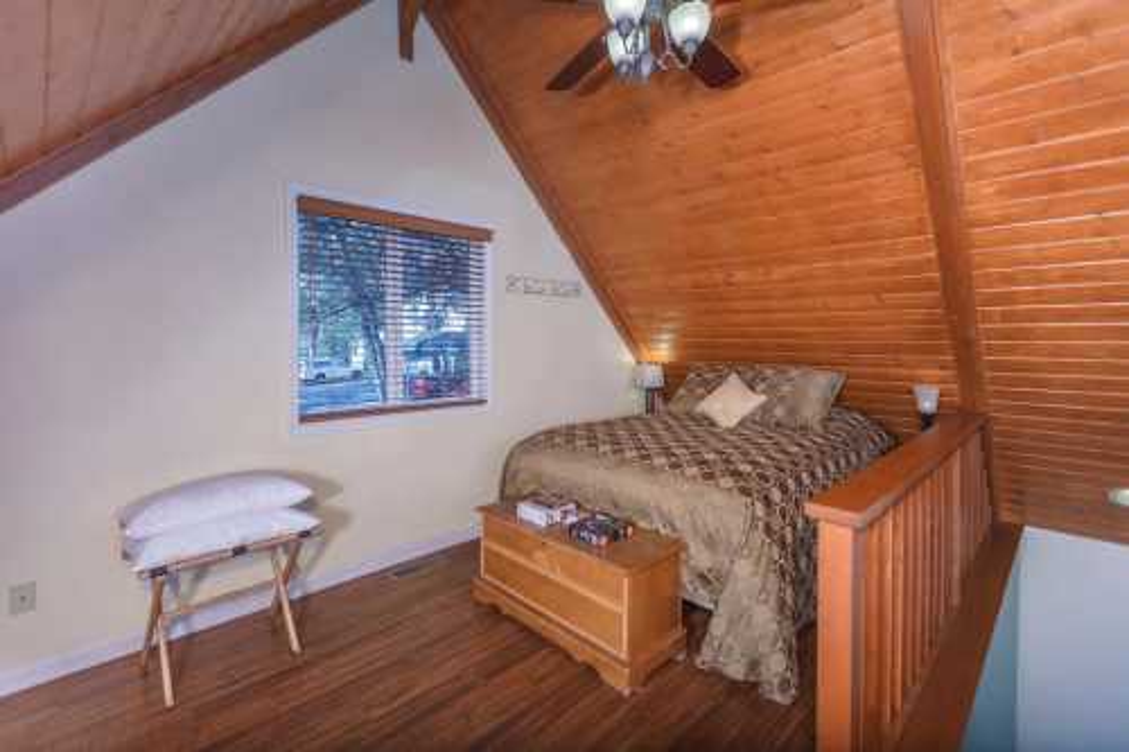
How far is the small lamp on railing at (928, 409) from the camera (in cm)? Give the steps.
Endpoints: (921, 383), (930, 427)
Real size ~ 24.7 cm
Size in pixels = sqrt((930 - 921)**2 + (427 - 383)**2) = 45 px
Focal length ~ 540 px
Depth = focal length * real size / size in pixels = 540 * 24.7 / 45 = 296.4 cm
